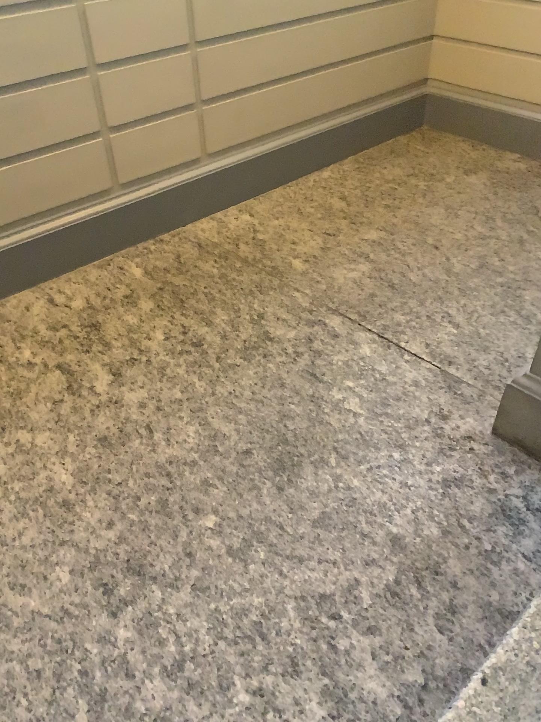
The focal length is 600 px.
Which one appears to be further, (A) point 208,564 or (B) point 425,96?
(B) point 425,96

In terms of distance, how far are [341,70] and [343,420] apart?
9.03 ft

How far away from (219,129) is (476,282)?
174cm

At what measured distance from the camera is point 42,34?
2.64 metres

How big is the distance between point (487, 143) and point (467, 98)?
0.37 metres

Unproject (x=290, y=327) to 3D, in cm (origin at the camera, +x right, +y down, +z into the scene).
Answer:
(10, -12, 282)

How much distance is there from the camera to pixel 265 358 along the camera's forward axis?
2648mm

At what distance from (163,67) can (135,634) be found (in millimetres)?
2718

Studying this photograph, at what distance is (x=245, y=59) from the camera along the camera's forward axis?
3.48 meters

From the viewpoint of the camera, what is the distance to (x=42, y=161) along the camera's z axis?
2.91m

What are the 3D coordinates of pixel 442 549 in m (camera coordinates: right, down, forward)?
(0.54, 0.62, 1.88)

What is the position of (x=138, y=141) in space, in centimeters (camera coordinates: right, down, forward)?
(-71, -114, 323)

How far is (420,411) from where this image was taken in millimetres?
2355

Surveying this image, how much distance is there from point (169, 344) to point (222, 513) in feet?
3.21

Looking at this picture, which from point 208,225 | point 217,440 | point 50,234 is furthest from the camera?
point 208,225

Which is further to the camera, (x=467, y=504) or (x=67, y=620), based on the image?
(x=467, y=504)

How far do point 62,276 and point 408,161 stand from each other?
260 cm

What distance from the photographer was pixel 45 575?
6.07 feet

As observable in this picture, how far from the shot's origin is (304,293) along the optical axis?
305 cm

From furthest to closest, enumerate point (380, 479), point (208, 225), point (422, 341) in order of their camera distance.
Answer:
point (208, 225)
point (422, 341)
point (380, 479)

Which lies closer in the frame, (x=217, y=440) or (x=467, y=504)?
(x=467, y=504)

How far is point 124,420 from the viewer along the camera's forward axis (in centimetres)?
237

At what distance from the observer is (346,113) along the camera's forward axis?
13.8ft
